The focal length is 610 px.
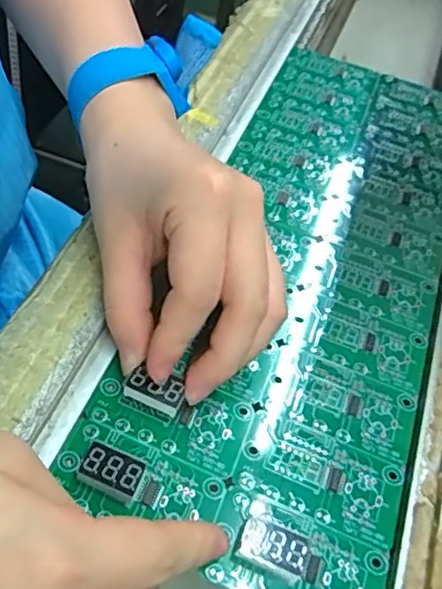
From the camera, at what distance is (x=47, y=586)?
15.2 cm

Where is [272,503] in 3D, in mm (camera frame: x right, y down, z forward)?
(18, 80, 236)

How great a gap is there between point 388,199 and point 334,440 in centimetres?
16.2

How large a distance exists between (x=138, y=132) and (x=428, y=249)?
0.560 ft

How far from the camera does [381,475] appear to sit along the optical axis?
0.830 ft

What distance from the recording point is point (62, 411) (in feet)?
0.77

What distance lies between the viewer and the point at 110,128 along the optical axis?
0.874 feet

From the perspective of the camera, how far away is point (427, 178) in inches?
15.19

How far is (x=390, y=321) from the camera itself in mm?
308

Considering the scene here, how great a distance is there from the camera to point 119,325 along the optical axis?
0.25 meters

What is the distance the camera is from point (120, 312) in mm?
250

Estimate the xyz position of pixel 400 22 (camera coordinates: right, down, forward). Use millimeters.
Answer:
(206, -322, 782)

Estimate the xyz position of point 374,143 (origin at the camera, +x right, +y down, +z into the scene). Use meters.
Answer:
(0.091, -0.093, 0.402)

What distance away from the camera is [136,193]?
24.3 cm

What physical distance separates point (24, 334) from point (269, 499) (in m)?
0.12

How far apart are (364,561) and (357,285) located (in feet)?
0.45

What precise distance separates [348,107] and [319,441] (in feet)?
0.83
